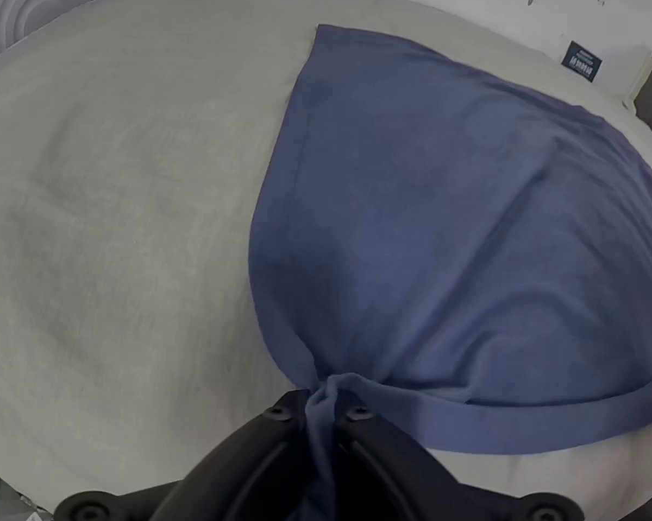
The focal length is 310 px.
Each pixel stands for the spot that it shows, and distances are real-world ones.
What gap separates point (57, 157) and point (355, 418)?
0.28 metres

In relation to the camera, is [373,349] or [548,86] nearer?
[373,349]

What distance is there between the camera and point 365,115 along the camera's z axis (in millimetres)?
240

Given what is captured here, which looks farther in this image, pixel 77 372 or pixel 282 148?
pixel 282 148

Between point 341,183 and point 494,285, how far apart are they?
0.12 m

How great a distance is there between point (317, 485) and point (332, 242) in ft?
0.40

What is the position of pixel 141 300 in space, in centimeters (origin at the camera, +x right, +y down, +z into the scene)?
(-9.3, 2.0, 13.8)

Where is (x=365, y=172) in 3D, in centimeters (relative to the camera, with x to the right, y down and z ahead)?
(2.7, -5.9, 20.2)

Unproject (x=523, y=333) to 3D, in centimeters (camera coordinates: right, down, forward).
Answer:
(11.8, 4.4, 15.9)

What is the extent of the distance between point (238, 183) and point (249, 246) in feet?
0.16

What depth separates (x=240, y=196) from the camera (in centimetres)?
18.1

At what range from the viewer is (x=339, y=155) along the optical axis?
208 millimetres

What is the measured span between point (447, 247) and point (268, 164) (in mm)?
127

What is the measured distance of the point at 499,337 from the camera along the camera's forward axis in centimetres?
15.4

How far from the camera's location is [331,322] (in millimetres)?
148

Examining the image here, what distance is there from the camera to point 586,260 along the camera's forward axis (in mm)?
199

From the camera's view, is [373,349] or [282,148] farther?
[282,148]

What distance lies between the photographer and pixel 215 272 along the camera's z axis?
0.502ft

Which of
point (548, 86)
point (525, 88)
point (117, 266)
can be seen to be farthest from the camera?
point (548, 86)

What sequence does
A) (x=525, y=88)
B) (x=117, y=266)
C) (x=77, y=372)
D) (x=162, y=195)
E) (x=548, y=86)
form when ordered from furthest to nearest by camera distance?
(x=548, y=86) > (x=525, y=88) > (x=162, y=195) > (x=117, y=266) > (x=77, y=372)

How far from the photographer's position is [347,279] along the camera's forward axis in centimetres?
16.1

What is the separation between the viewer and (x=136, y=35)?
316 mm

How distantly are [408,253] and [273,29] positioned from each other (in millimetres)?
371
